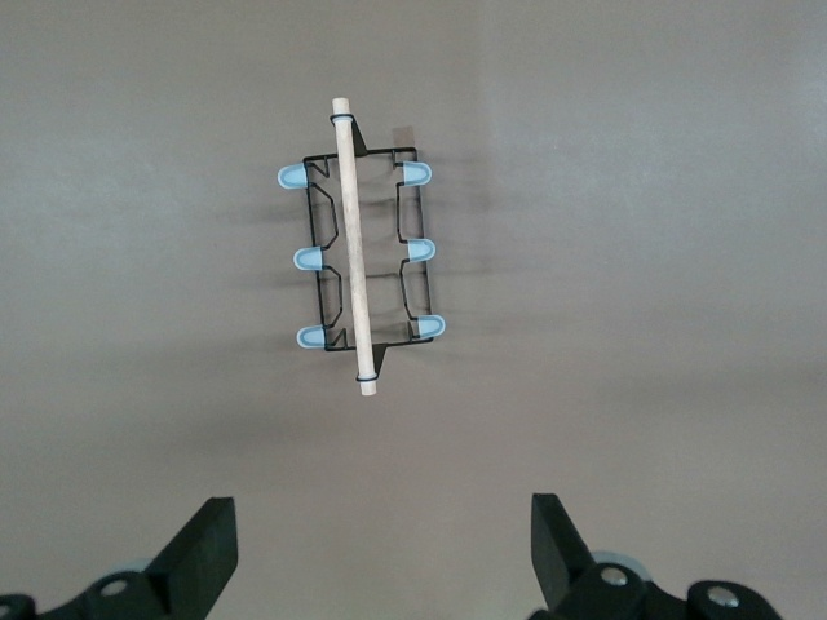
how far left or right do the fingers have to go to be in line with the cup holder near (309, 260)
[centimeters] left: 8.8 centimetres
how far forward must the claw go to be level with the cup holder near (309, 260)
[centimeters] around 29.8 centimetres
Relative to the claw's center line in the wrist camera, how far up or down is the cup holder near (309, 260) (centimeters)? up: 8.7 centimetres
